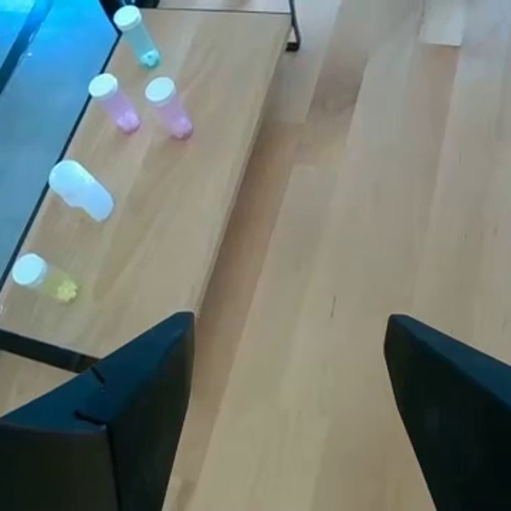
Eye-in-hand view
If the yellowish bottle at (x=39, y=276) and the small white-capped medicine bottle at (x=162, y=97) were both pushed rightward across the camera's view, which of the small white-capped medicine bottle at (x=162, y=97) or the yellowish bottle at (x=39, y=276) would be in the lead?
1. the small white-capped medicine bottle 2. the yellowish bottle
1
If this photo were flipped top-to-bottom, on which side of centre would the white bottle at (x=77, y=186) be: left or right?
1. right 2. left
2
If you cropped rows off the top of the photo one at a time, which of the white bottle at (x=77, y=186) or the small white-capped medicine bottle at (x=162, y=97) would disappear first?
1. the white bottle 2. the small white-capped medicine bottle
2
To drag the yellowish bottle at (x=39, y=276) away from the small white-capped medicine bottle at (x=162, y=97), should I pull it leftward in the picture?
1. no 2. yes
2
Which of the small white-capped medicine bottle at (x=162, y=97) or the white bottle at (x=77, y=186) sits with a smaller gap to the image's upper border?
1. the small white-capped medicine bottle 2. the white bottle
1
